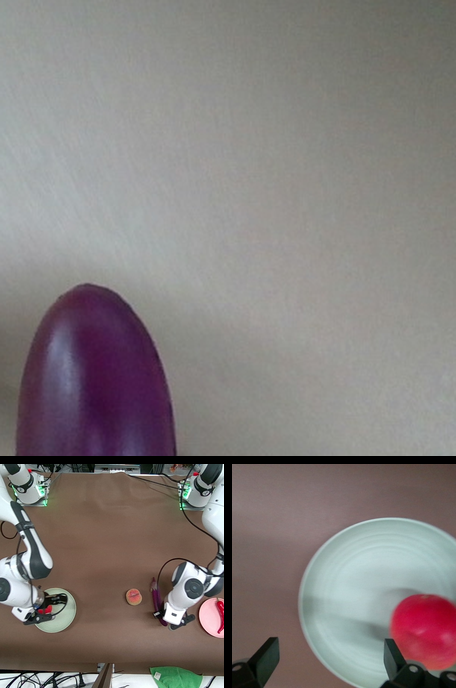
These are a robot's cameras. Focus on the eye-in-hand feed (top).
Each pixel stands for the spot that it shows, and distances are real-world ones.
**How distant is the spot at (370, 209) from the spot at (40, 432)? Round it. Spell it out.**
fifteen centimetres

**From where this photo was taken, how far away is the eggplant seen at (96, 415)? Round it. Spell it out.**
twelve centimetres

**As seen in the photo, which lies farther from the camera: the spot at (40, 432) or the spot at (370, 209)?**
the spot at (370, 209)

**Can you tell if the spot at (99, 438) is closer to the camera than the spot at (406, 218)?**
yes

**How far does the camera sit from the spot at (344, 443)? Round it. Spell it out.**
twenty-two centimetres

**How far away from the viewer does the spot at (170, 108) sit? Round it. Spell it out.**
twenty centimetres

**Distance of the spot at (256, 179) from camera < 30 centimetres?**
yes

